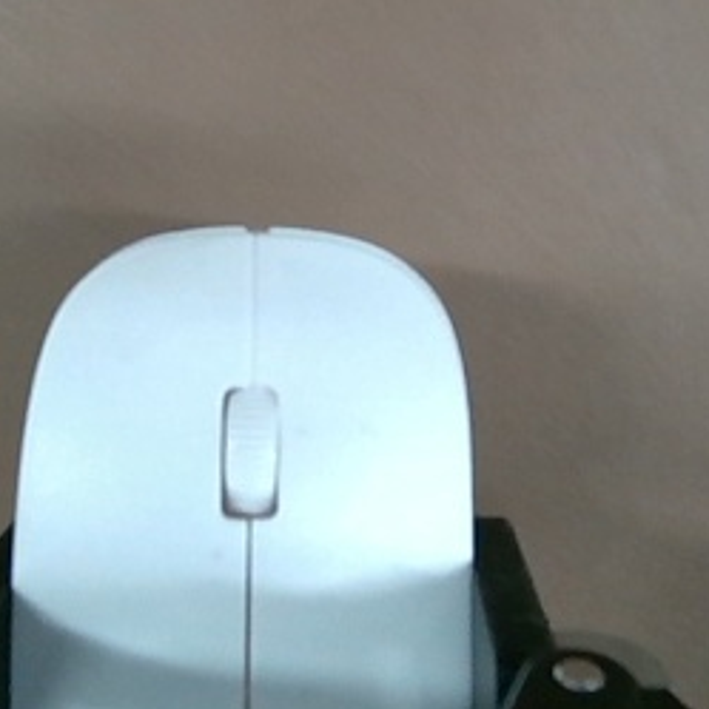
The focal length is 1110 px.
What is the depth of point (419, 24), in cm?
18.5
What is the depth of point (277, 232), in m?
0.140
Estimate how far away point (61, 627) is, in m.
0.125
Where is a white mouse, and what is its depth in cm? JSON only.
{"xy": [243, 528], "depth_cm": 12.7}
